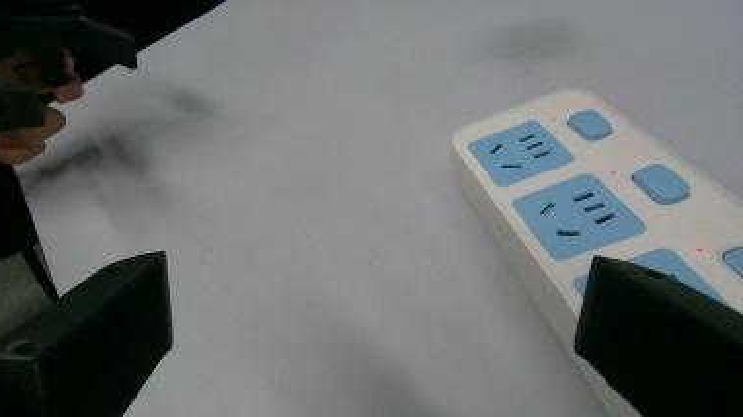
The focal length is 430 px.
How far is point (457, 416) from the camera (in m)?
0.156
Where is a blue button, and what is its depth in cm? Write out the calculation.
Location: (656, 178)
Endpoints: (645, 168), (680, 199)
Size in pixels = √((680 − 645)² + (199 − 168)²) = 47 px
True size ≈ 1.7 cm
Distance from the camera = focal length × true size / size in pixels = 430 × 1.7 / 47 = 15.6 cm
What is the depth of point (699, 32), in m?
0.242
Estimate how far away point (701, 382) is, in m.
0.065
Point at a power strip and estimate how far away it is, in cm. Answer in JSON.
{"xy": [580, 189], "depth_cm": 16.6}
